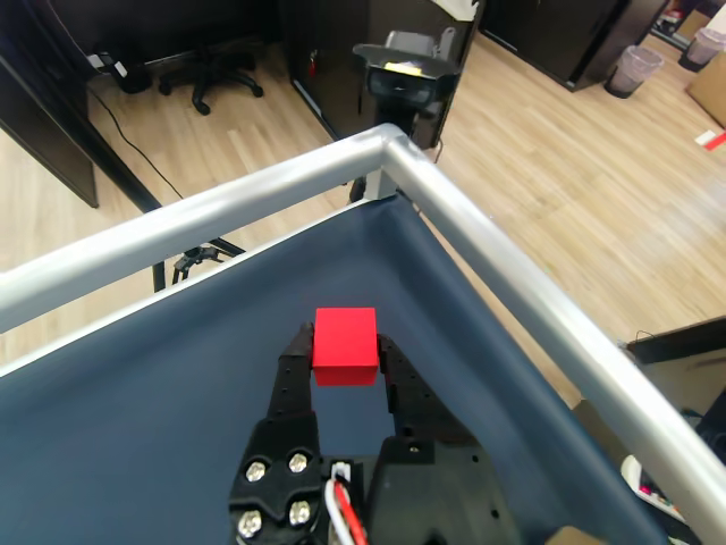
what is distance of the spot at <194, 474> to the camera
=> about 24.8cm
what is distance of the spot at <387, 428> to the camera
=> about 27.5cm
what is distance of the spot at <167, 469> to the camera
=> about 24.9cm
what is distance of the spot at <43, 497> to the camera
=> about 22.7cm
what is distance of the spot at <266, 391> to the camera
=> about 28.5cm
what is distance of the spot at <58, 496> to the camera
=> about 22.9cm
Compute the depth of the spot at <201, 529> in camera coordinates.
=> about 23.3cm
